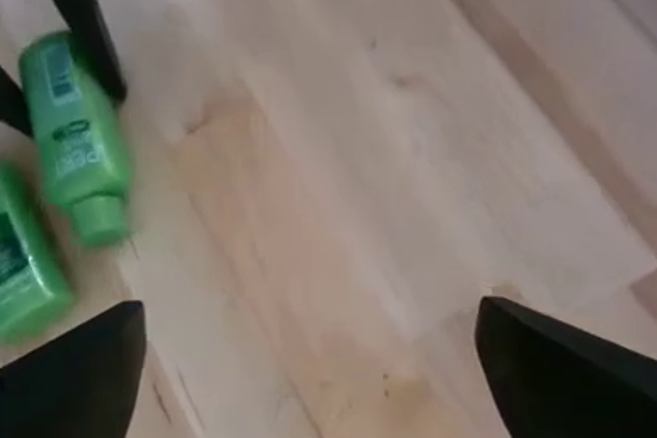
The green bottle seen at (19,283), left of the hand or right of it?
Left.
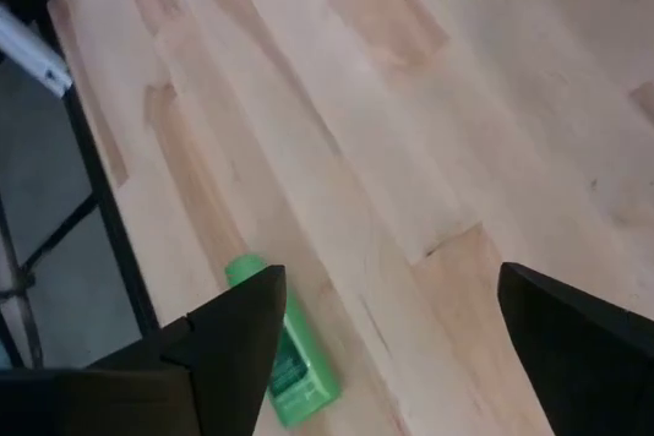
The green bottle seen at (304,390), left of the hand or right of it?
Left.
